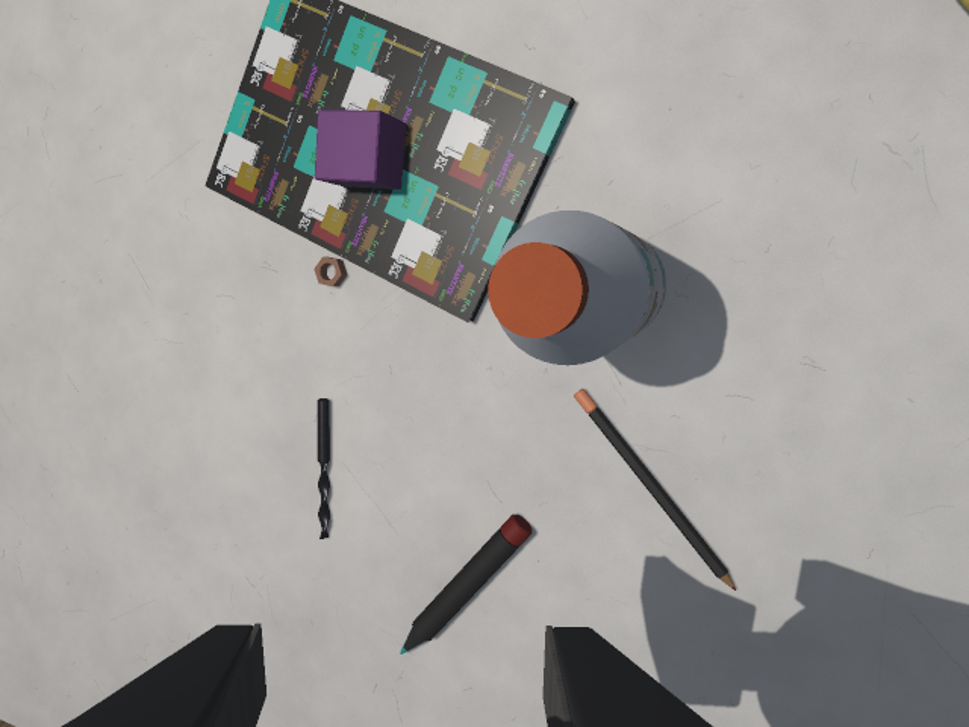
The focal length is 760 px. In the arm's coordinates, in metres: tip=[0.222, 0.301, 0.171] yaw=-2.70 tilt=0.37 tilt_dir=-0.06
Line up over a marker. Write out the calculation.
Marker: pixel (468, 580)
Going straight down, the gripper lands at: (596, 425)
Gap right in the picture ≈ -0.068 m
Gap up in the picture ≈ -0.092 m
Picture right, in the arm's axes = (cos(yaw), sin(yaw)) = (cos(-2.70), sin(-2.70)) = (-0.904, -0.427)
Picture up, in the arm's axes = (-sin(yaw), cos(yaw)) = (0.427, -0.904)
Move = gap right × picture right + gap up × picture up = -0.068 × (-0.904, -0.427) + (-0.092) × (0.427, -0.904) = (0.022, 0.112) m
Goal = tip + move = (0.222, 0.301) + (0.022, 0.112) = (0.244, 0.413) m
Length of the move = √(0.022² + 0.112²) = 0.114 m
Lined up before the move (within 0.02 m)? 0.114 ≥ 0.02, so no
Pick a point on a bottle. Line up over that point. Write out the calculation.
Bottle: pixel (560, 288)
Going straight down, the gripper lands at: (596, 425)
Gap right in the picture ≈ 0.013 m (measured in the arm's xy plane; from this camera angle, the point appears left of the landing spot)
Gap up in the picture ≈ 0.075 m
Picture right, in the arm's axes = (cos(yaw), sin(yaw)) = (cos(-2.70), sin(-2.70)) = (-0.904, -0.427)
Picture up, in the arm's axes = (-sin(yaw), cos(yaw)) = (0.427, -0.904)
Move = gap right × picture right + gap up × picture up = 0.013 × (-0.904, -0.427) + 0.075 × (0.427, -0.904) = (0.020, -0.073) m
Goal = tip + move = (0.222, 0.301) + (0.020, -0.073) = (0.242, 0.228) m
Length of the move = √(0.020² + (-0.073)²) = 0.076 m
Lined up before the move (within 0.02 m)? 0.076 ≥ 0.02, so no
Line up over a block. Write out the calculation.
Block: pixel (359, 149)
Going straight down, the gripper lands at: (596, 425)
Gap right in the picture ≈ -0.118 m
Gap up in the picture ≈ 0.144 m
Picture right, in the arm's axes = (cos(yaw), sin(yaw)) = (cos(-2.70), sin(-2.70)) = (-0.904, -0.427)
Picture up, in the arm's axes = (-sin(yaw), cos(yaw)) = (0.427, -0.904)
Move = gap right × picture right + gap up × picture up = -0.118 × (-0.904, -0.427) + 0.144 × (0.427, -0.904) = (0.168, -0.080) m
Goal = tip + move = (0.222, 0.301) + (0.168, -0.080) = (0.390, 0.221) m
Length of the move = √(0.168² + (-0.080)²) = 0.186 m
Lined up before the move (within 0.02 m)? 0.186 ≥ 0.02, so no
